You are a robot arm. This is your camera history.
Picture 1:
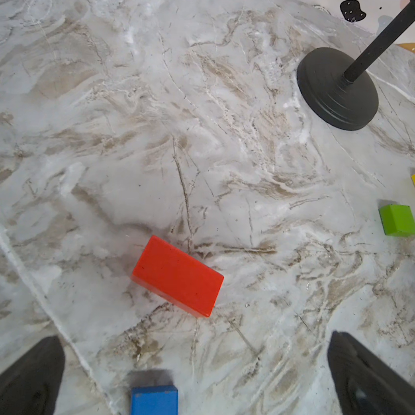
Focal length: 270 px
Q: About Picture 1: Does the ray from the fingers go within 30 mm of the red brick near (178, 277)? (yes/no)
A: No.
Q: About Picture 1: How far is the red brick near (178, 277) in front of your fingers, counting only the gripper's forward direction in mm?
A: 84 mm.
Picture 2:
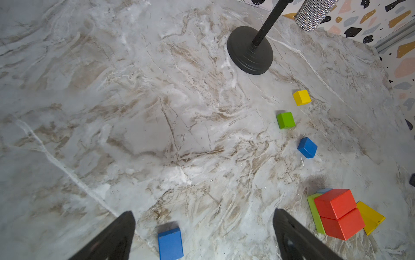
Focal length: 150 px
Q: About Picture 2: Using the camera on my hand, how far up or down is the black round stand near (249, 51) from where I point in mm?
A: 100 mm up.
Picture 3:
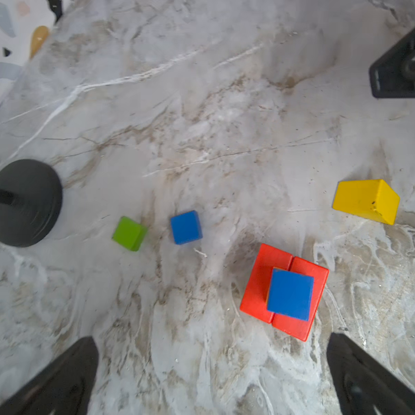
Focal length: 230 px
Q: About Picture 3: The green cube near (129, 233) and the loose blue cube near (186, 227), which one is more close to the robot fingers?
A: The loose blue cube.
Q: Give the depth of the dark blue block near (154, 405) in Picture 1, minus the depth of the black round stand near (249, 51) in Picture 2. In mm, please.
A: -148 mm.
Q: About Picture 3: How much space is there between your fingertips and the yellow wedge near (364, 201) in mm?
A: 203 mm.
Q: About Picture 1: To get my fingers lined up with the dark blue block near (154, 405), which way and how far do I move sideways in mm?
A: 27 mm to the left.
